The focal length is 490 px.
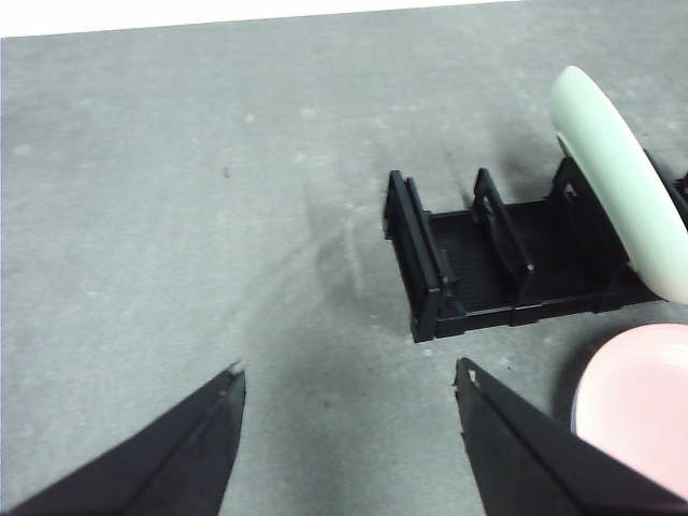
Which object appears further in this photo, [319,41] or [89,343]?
[319,41]

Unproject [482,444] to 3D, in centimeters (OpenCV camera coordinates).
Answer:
(2.7, 3.9, 10.2)

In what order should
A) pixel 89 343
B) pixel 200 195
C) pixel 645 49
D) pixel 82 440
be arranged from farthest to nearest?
pixel 645 49
pixel 200 195
pixel 89 343
pixel 82 440

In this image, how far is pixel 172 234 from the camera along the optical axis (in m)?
0.46

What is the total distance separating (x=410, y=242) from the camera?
37.1cm

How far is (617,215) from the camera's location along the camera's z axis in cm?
31.7

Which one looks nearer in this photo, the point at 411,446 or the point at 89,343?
the point at 411,446

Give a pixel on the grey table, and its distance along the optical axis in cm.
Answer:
(160, 215), 47.1 cm

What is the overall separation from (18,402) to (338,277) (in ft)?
0.86

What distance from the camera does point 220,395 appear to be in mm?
103

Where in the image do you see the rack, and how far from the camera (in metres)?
(474, 268), 0.435 metres

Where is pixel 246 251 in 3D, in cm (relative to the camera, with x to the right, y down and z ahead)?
(-9.7, -0.7, 44.8)

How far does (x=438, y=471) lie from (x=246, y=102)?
1.449 feet

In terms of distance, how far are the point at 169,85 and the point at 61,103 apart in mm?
122

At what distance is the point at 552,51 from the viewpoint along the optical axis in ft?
2.09

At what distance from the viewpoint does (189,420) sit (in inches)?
3.62

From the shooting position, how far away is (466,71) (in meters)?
0.61

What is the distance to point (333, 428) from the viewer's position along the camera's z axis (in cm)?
35.8

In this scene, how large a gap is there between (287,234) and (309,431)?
0.602 feet
